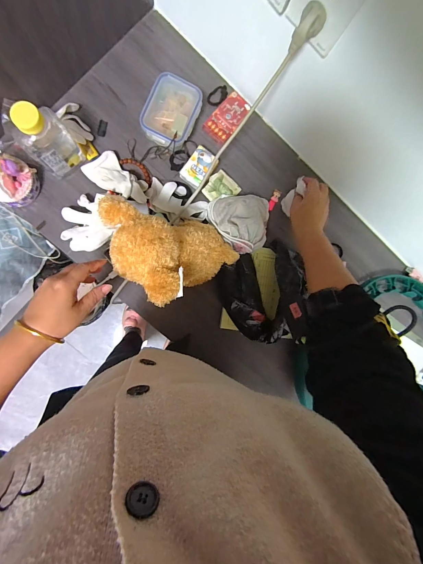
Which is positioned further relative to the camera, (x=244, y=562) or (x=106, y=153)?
(x=106, y=153)

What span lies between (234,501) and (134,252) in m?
0.303

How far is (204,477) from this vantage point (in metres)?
0.172

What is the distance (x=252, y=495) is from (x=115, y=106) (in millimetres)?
676

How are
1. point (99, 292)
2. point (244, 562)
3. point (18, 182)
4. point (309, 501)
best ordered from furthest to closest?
point (18, 182)
point (99, 292)
point (309, 501)
point (244, 562)

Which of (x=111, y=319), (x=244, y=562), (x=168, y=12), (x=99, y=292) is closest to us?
(x=244, y=562)

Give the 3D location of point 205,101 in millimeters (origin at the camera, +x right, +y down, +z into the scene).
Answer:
(-14, -398, 586)

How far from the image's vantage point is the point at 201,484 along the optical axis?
0.169m

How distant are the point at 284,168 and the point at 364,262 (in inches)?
11.69

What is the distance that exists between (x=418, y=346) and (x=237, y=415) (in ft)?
2.134

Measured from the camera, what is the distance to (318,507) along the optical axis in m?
0.158

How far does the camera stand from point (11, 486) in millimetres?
183

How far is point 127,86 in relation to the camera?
1.835ft

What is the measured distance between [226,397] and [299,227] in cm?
36.6

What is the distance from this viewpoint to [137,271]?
38.9 cm

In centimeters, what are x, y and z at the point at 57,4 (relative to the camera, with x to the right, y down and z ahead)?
(-23.6, -42.5, 40.7)

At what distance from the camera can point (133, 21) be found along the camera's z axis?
0.556m

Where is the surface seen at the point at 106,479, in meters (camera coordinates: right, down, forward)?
(-0.071, 0.134, 0.179)

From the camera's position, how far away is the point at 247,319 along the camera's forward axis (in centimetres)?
56.4

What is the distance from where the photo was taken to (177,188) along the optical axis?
0.569 m

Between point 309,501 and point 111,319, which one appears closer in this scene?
point 309,501

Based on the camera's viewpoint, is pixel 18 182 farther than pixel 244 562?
Yes
